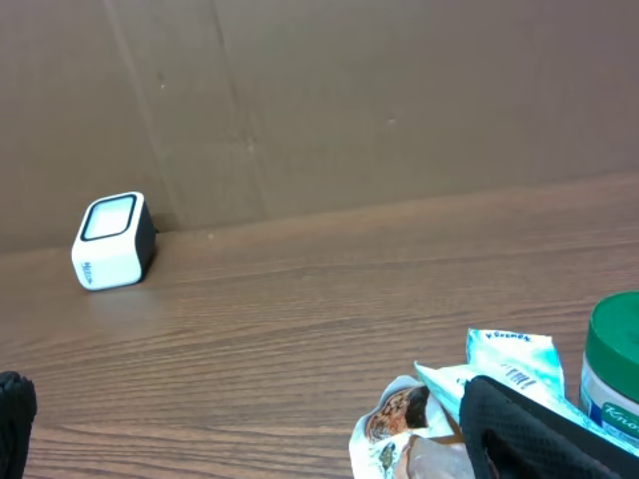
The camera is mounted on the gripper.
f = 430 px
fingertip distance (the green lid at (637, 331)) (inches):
8.6
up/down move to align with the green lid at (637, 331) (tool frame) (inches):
2.3 down
